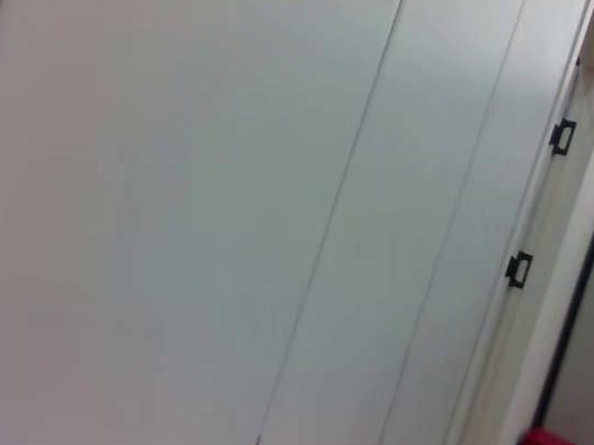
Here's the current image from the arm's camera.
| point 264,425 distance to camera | 63.2 cm |
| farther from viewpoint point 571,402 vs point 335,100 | point 571,402 |
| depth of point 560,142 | 246.4 cm |
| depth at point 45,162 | 34.2 cm |
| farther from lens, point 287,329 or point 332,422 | point 332,422 |
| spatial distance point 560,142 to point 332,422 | 198.7 cm |
